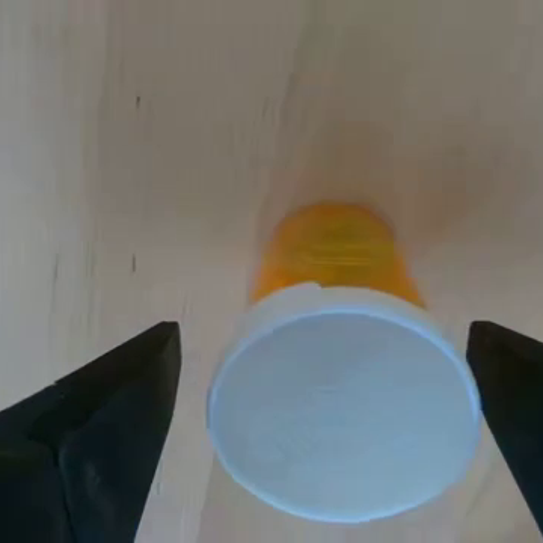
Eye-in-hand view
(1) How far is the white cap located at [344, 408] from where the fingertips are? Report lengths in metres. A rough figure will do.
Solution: ~0.03 metres
